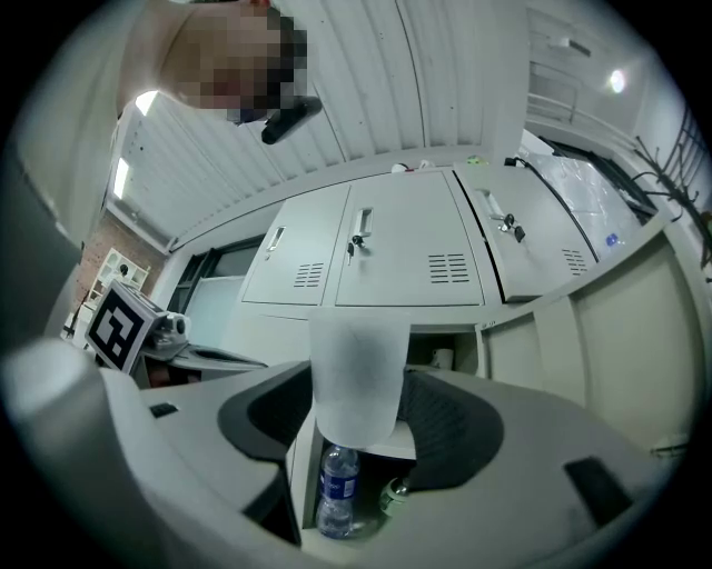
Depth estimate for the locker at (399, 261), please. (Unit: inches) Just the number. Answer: 12.3
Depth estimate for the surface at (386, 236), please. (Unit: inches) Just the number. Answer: 13.9
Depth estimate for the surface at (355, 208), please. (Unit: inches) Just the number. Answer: 17.1
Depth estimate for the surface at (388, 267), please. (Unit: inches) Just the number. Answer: 12.4
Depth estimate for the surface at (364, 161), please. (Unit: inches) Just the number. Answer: 49.8
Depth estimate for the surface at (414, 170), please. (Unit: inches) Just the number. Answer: 17.6
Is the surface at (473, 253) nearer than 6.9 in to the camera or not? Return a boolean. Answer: False
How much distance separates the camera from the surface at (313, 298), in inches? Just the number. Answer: 13.2
